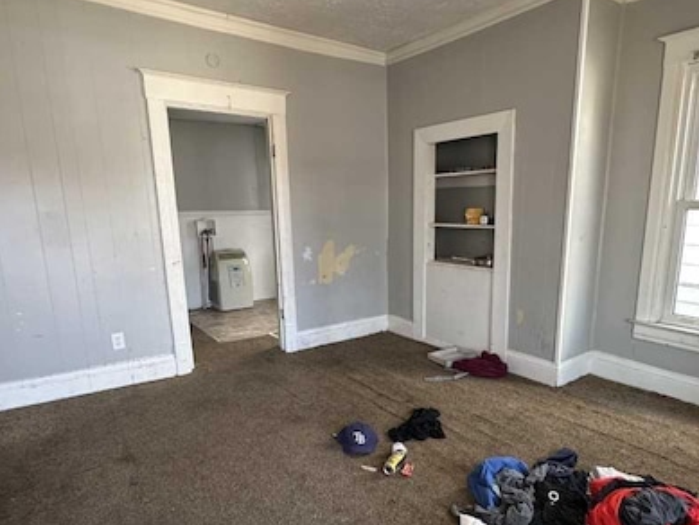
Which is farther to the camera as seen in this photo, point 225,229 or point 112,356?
point 225,229

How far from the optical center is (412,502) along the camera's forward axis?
1897 millimetres

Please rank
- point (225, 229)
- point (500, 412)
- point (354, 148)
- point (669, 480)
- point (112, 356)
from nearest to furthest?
point (669, 480), point (500, 412), point (112, 356), point (354, 148), point (225, 229)

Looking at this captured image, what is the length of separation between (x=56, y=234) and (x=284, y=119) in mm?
1908

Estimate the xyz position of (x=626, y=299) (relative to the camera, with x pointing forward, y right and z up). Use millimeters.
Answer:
(3060, 2013, -277)

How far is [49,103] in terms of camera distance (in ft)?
10.2

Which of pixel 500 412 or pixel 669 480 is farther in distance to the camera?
pixel 500 412

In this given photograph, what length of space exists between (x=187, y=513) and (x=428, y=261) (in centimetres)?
287

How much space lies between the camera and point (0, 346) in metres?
3.02

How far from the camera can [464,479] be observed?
80.5 inches

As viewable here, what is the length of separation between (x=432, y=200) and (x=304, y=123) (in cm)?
132

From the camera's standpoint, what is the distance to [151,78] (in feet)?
11.1

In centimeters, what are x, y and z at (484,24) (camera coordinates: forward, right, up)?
(345, 103, 176)

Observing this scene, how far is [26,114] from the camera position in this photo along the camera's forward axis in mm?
3047

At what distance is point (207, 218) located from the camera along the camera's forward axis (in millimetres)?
5996

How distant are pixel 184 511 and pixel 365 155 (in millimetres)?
3364

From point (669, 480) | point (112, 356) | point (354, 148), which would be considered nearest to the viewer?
point (669, 480)

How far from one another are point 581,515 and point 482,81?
10.0 ft

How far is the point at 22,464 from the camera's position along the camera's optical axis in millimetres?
2379

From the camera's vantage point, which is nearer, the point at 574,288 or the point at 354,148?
the point at 574,288

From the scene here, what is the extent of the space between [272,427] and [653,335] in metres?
2.63

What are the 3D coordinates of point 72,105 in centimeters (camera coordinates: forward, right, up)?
(317, -178, 100)

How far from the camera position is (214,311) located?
585 centimetres
